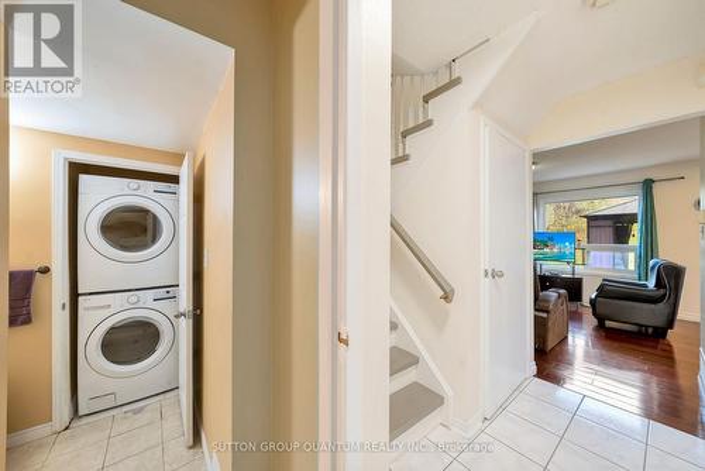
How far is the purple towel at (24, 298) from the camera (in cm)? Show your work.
Opposite edges: (22, 269), (22, 326)
True span ≈ 34.9 cm
Span in the image = 326 - 269 = 57 px
Focal length ≈ 250 px
Depth = focal length × true span / span in the image = 250 × 34.9 / 57 = 153.1 cm
